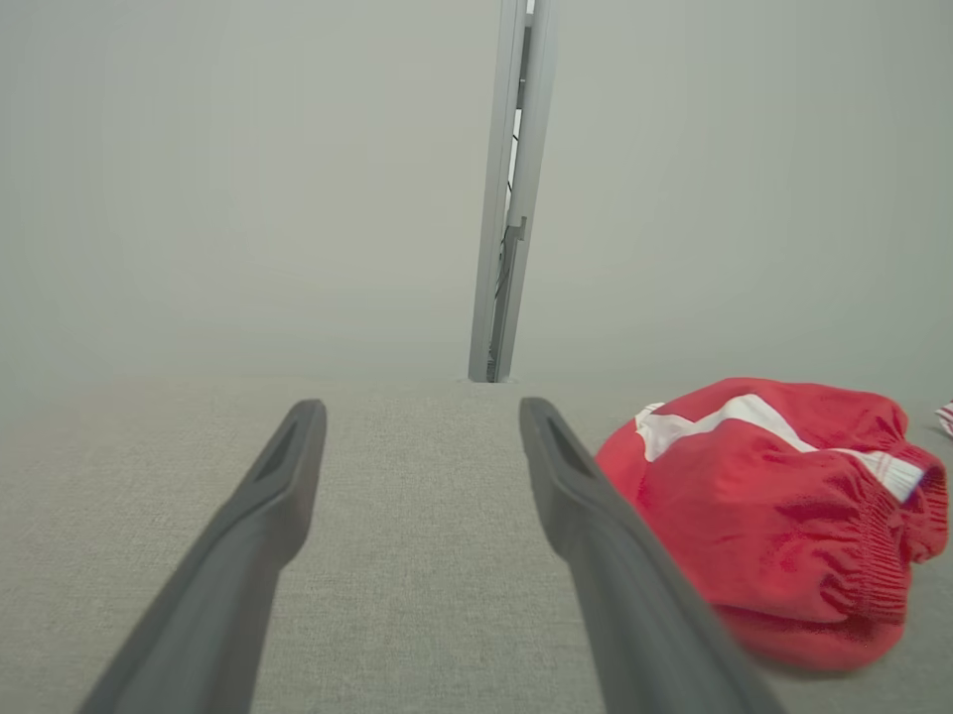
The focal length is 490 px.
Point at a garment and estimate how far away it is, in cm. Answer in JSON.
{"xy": [781, 487], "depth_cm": 21.9}
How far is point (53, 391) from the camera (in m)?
0.80
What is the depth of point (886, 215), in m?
0.71
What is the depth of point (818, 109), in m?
0.65
